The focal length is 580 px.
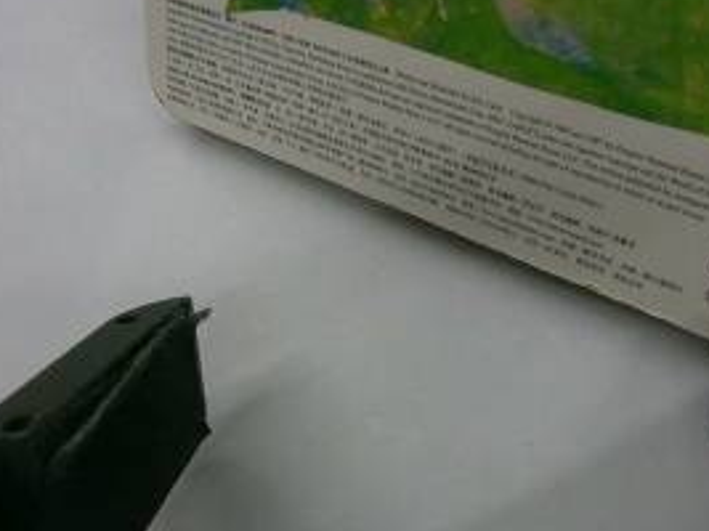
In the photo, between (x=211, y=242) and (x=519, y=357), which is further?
(x=211, y=242)

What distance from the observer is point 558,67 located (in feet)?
0.300

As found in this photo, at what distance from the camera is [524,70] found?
0.309 feet

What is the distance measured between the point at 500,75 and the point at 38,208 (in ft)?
0.359

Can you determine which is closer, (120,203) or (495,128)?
(495,128)

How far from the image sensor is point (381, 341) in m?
0.111

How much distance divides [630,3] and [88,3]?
160mm

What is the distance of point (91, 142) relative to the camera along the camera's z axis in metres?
0.151

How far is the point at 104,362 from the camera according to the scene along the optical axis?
0.070 meters

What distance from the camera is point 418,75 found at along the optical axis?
0.104 metres

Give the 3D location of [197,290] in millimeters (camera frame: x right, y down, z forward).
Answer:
(-32, 5, 124)

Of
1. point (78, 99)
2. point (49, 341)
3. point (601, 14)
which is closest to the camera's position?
point (601, 14)

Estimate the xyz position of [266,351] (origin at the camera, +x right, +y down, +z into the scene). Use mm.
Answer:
(-17, 17, 114)

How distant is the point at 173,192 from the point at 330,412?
6.6 centimetres

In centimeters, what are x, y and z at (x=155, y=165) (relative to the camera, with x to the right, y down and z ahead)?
(-4.7, -2.4, 14.4)

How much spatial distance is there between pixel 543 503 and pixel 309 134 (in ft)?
0.270

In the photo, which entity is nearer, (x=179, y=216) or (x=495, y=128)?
(x=495, y=128)

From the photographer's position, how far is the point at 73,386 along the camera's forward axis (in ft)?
0.217

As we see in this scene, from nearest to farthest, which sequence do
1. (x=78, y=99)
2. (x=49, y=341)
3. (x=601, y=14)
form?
(x=601, y=14), (x=49, y=341), (x=78, y=99)

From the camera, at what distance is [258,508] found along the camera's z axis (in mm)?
99

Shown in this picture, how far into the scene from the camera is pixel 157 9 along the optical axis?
0.422 feet
